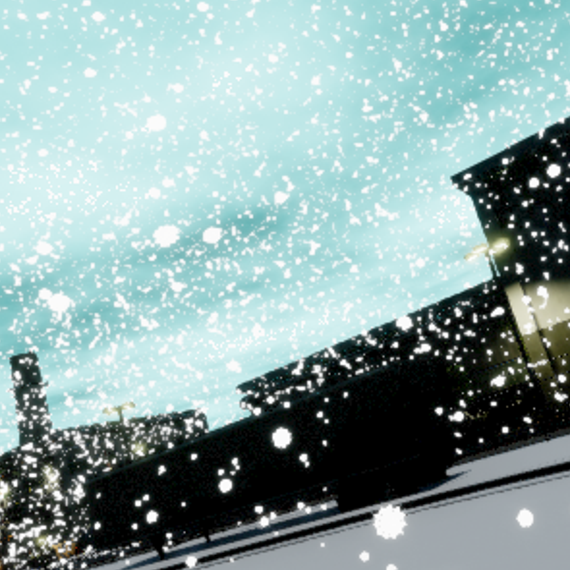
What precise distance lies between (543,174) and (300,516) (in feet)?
79.1

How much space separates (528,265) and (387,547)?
27.1m

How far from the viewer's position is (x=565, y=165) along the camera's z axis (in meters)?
33.8

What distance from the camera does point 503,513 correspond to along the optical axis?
10.9 m

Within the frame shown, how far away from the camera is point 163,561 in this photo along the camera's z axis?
23.2m

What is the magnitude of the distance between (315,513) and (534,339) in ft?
60.8

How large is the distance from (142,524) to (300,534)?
8790 mm

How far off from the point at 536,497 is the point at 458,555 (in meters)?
3.42

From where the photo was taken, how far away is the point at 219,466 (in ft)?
71.6

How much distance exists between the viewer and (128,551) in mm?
36312

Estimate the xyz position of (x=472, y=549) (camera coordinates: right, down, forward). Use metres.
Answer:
(2.82, 3.94, 8.86)

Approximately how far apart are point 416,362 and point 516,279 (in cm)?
1969

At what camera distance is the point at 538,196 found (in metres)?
34.8

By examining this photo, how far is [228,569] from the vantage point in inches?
659

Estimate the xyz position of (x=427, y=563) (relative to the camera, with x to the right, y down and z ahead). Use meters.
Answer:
(2.18, 4.17, 9.03)

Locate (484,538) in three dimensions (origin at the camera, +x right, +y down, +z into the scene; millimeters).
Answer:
(3166, 3995, 9352)

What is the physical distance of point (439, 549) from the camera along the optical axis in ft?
31.8

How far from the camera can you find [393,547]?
11386 millimetres
